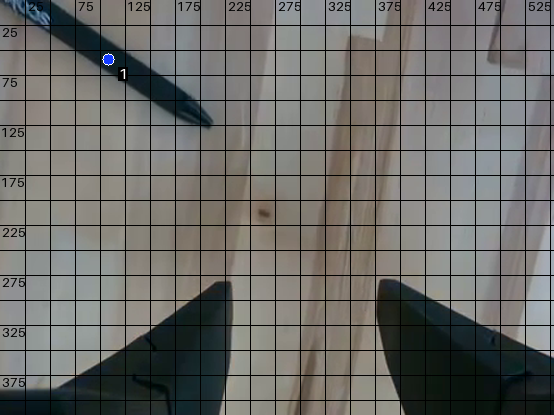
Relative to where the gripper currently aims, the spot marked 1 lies 7.1 cm to the left and 6.2 cm up.
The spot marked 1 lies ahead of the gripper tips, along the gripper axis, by 6.9 cm.
